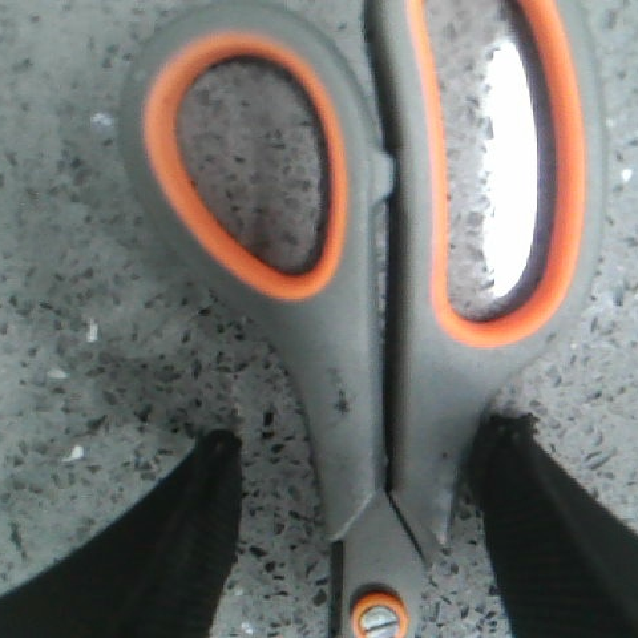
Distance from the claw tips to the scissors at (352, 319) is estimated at 0.03 m.
